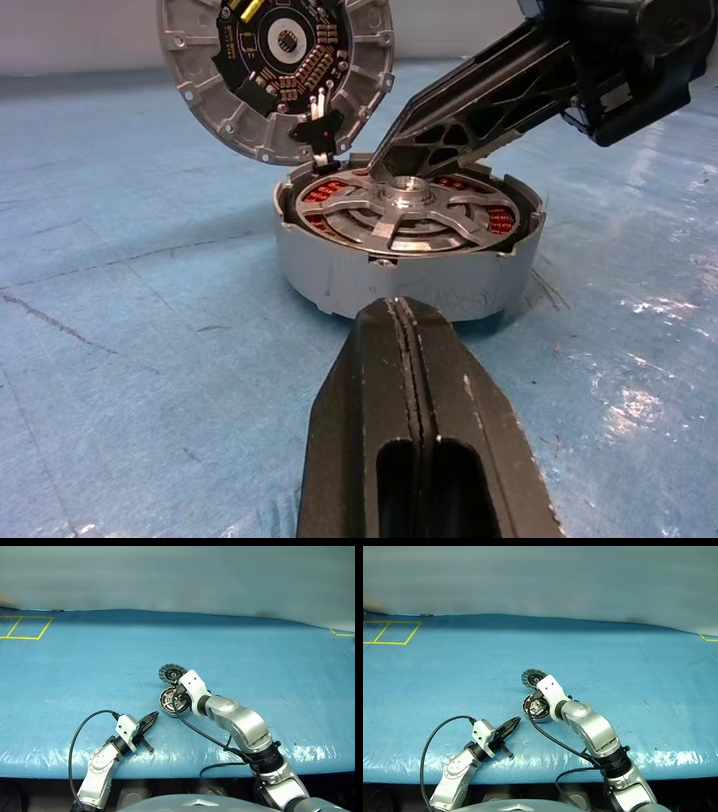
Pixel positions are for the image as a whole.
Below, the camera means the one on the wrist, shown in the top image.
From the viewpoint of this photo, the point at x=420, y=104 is 157 mm away.
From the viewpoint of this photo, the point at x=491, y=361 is 143 mm away.
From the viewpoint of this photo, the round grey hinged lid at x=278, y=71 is 174 mm away.
